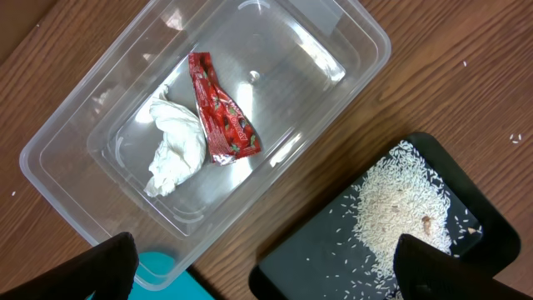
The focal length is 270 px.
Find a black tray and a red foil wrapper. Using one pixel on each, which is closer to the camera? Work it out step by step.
Black tray: pixel (287, 276), depth ~ 35.4 cm
Red foil wrapper: pixel (230, 133), depth ~ 31.4 cm
Depths: 31.4 < 35.4
Answer: red foil wrapper
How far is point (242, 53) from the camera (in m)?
0.331
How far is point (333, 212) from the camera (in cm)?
34.4
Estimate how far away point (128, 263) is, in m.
0.090
